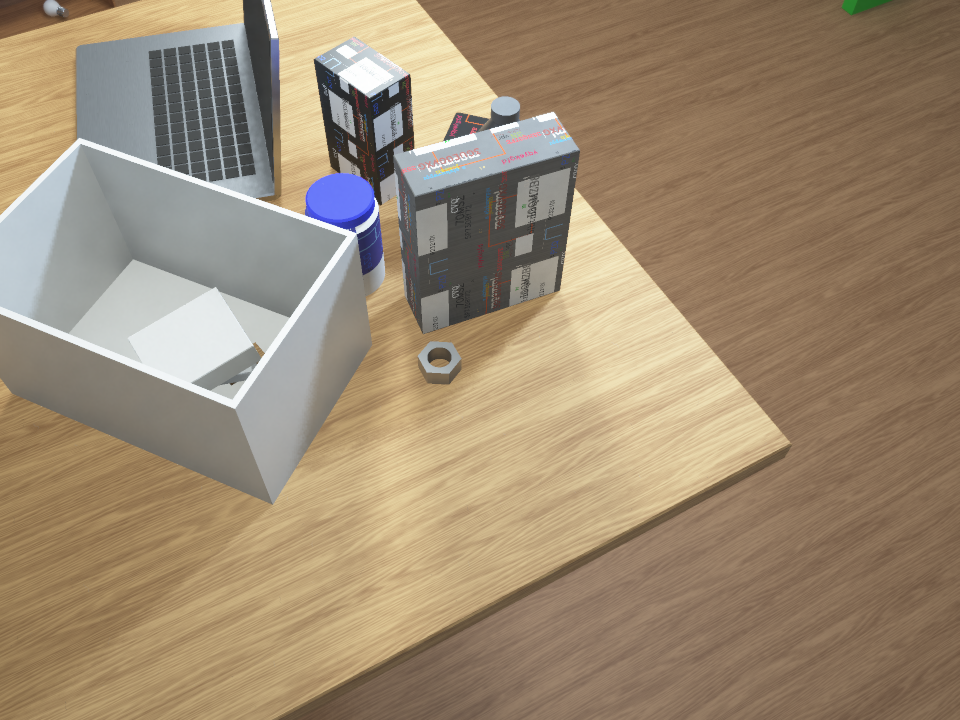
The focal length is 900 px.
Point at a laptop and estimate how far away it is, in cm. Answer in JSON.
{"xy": [190, 101], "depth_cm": 113.0}
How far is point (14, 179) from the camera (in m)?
1.06
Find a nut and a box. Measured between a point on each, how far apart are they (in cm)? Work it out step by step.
Nut: at (439, 353), depth ≈ 92.0 cm
Box: at (365, 113), depth ≈ 94.6 cm
Gap in the image plane ≈ 26.6 cm
Depth gap = 94.6 − 92.0 = 2.6 cm
Total distance = √(gap in the image plane² + depth gap²) = √(26.6² + 2.6²) = 26.7 cm
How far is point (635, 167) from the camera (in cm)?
242.0
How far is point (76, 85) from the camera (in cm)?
114.5
